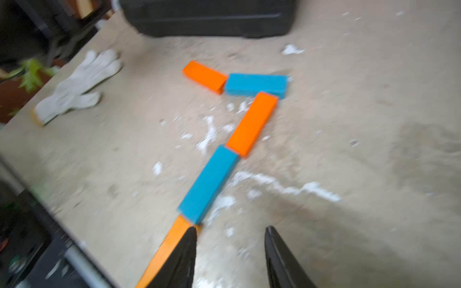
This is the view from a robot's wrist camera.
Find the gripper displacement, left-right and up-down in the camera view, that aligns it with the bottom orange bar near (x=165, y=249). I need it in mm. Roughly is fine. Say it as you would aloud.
Seventy millimetres left and eighty-seven millimetres down.

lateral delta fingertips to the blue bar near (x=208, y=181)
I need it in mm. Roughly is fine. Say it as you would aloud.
Twenty-six millimetres left.

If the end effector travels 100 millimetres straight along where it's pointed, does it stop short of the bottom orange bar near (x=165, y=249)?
Nope.

